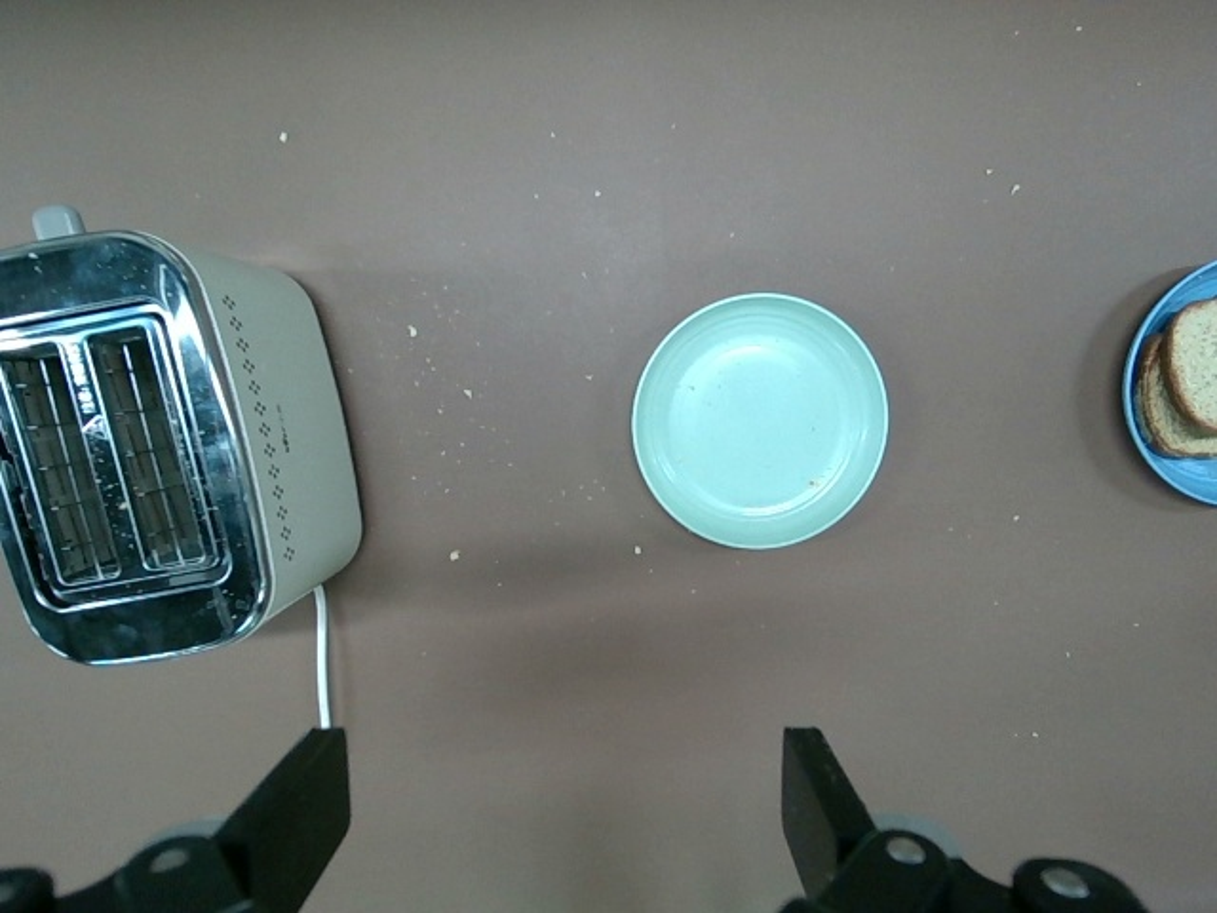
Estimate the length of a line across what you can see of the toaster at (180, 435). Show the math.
Physical span ≈ 23.5 cm
Endpoints: (180, 248), (180, 653)
Span in pixels = 653 - 248 = 405 px
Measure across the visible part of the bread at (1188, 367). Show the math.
Physical span ≈ 8.2 cm
Endpoints: (1188, 307), (1188, 419)
Span in pixels = 419 - 307 = 112 px
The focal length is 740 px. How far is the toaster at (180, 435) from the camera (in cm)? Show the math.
Distance = focal length × physical span / span in pixels = 740 × 23.5 / 405 = 42.9 cm
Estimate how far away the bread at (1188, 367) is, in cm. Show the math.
Distance = focal length × physical span / span in pixels = 740 × 8.2 / 112 = 54.2 cm
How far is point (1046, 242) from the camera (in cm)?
57.0
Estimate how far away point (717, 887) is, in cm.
64.7
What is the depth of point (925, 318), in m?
0.579
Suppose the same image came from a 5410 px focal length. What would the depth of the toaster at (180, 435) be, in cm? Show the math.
Distance = focal length × physical span / span in pixels = 5410 × 23.5 / 405 = 313.9 cm
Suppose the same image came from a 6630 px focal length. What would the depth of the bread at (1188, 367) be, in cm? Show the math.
Distance = focal length × physical span / span in pixels = 6630 × 8.2 / 112 = 485.4 cm
